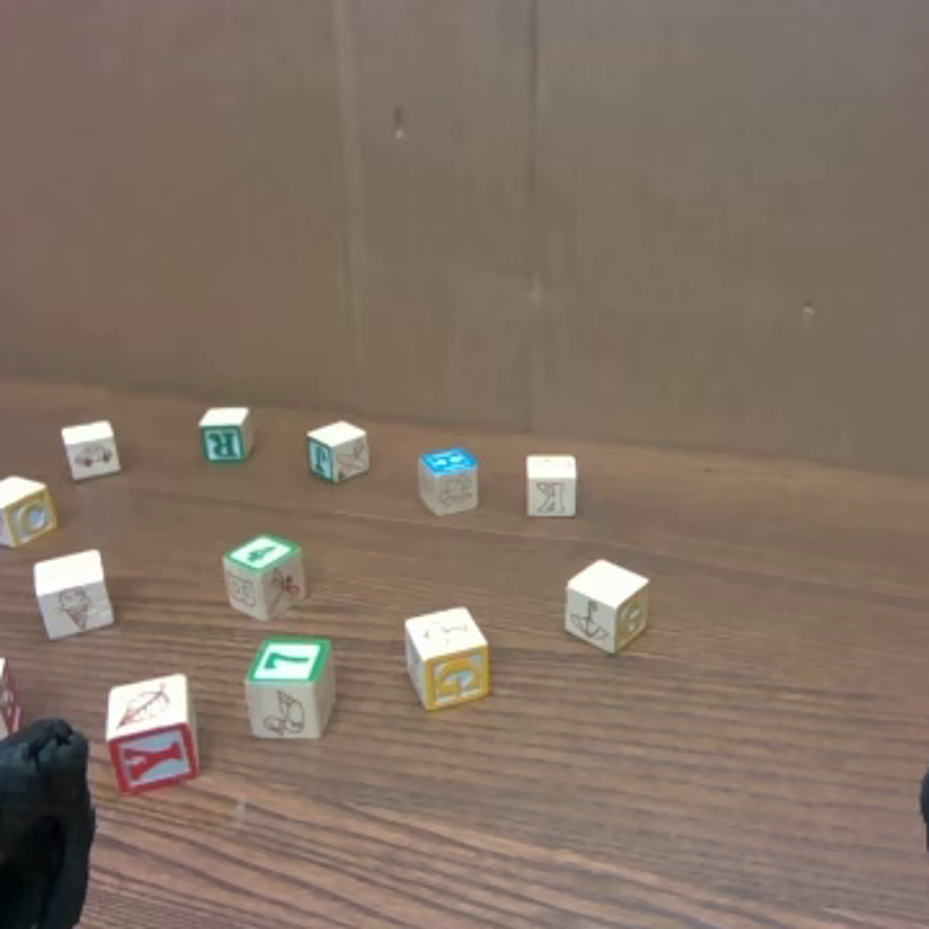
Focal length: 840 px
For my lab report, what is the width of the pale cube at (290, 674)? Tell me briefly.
Looks like 36 mm.
